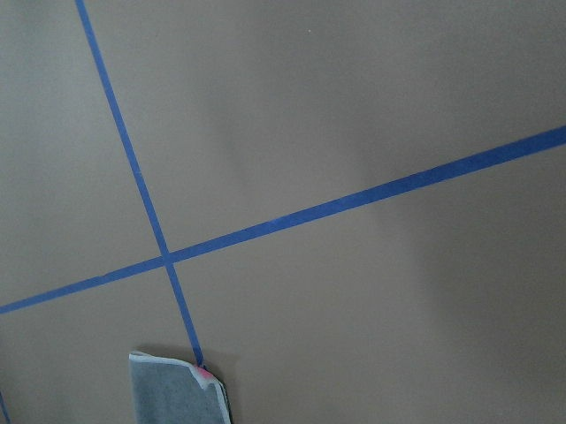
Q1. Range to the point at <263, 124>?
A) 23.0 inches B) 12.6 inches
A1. B)

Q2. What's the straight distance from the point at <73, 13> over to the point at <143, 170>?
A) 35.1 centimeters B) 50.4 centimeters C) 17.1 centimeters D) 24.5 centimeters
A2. C)

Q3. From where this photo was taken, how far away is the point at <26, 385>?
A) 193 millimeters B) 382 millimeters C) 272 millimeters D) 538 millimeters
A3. D)

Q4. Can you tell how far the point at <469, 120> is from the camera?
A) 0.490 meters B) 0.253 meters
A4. B)

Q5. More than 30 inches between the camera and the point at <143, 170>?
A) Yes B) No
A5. B)

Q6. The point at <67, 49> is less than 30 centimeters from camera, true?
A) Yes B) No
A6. B)

